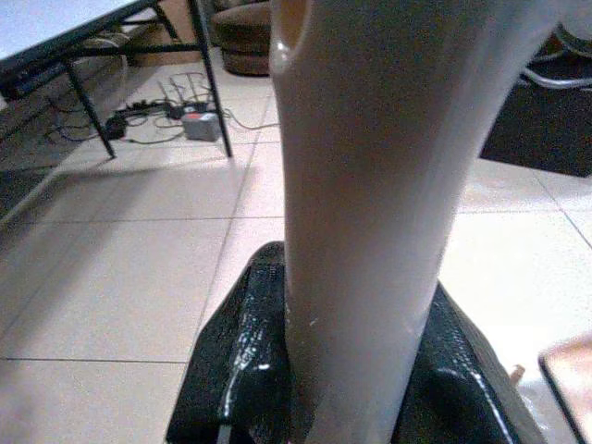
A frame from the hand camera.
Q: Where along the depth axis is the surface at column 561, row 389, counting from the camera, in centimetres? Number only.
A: 61
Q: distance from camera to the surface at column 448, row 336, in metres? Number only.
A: 0.06
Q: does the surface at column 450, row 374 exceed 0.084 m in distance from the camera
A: no
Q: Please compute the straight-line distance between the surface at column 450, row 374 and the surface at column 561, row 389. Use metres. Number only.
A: 0.73
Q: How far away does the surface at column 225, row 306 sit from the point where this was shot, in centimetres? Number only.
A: 7
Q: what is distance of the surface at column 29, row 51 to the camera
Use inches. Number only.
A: 22
